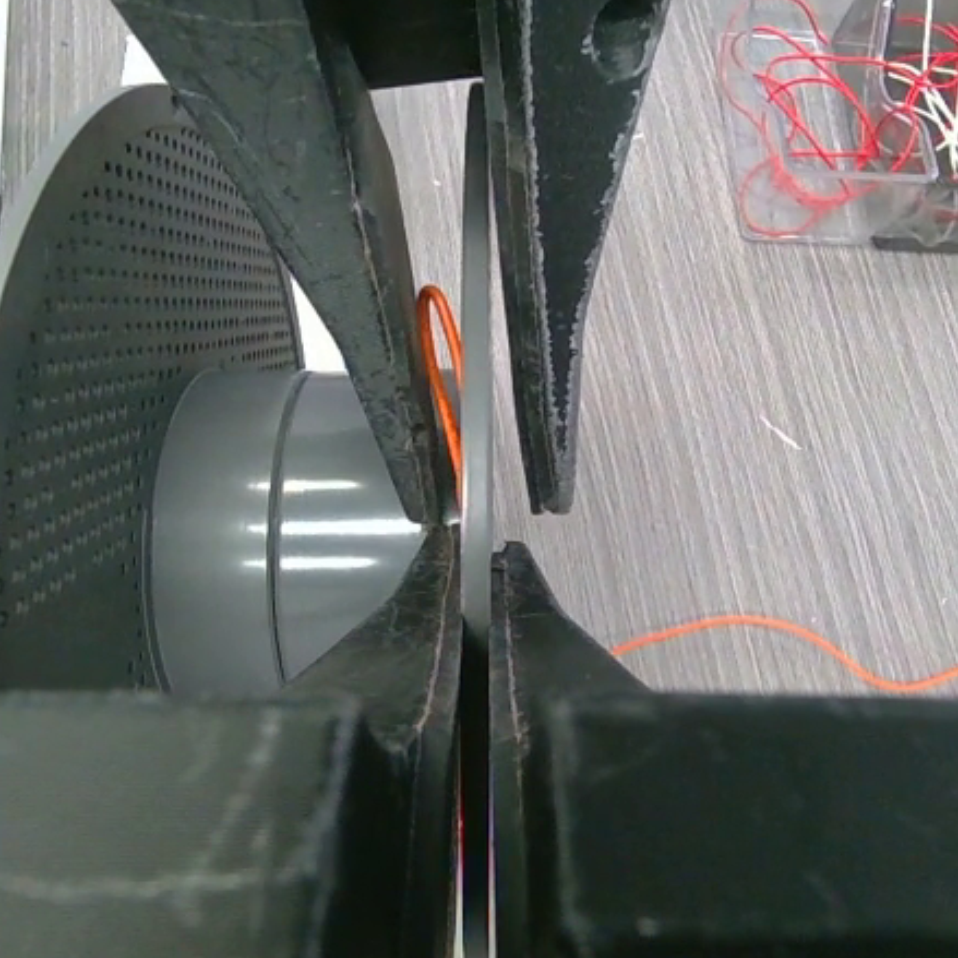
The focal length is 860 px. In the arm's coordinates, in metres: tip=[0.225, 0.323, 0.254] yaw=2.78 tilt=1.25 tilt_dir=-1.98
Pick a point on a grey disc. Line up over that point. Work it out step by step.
Grey disc: pixel (134, 280)
Going straight down, the gripper lands at: (404, 694)
Gap right in the image ≈ -0.064 m
Gap up in the image ≈ 0.048 m
Image right, in the arm's axes = (cos(yaw), sin(yaw)) = (cos(2.78), sin(2.78)) = (-0.935, 0.354)
Image up, in the arm's axes = (-sin(yaw), cos(yaw)) = (-0.354, -0.935)
Move = gap right · image right + gap up · image up = -0.064 · (-0.935, 0.354) + 0.048 · (-0.354, -0.935) = (0.043, -0.068) m
New position = tip + move = (0.225, 0.323) + (0.043, -0.068) = (0.268, 0.255) m
Distance to move = √(0.043² + (-0.068)²) = 0.080 m
Lined up already (within 0.02 m)? 0.080 ≥ 0.02, so no
